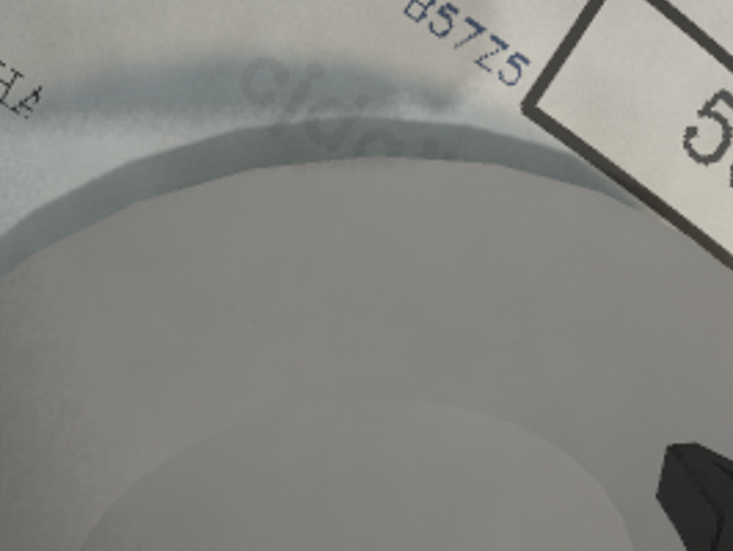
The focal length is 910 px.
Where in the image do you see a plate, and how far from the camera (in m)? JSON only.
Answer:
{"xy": [321, 530], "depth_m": 0.197}

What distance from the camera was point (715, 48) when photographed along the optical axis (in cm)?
17.6

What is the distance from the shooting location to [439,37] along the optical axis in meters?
0.17

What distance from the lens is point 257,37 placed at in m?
0.17

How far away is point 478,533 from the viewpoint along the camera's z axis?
202 mm

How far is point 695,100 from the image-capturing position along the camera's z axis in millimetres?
180

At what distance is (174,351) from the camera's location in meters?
0.17

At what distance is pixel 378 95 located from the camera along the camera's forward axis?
171mm

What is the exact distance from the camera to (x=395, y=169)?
16.1 centimetres
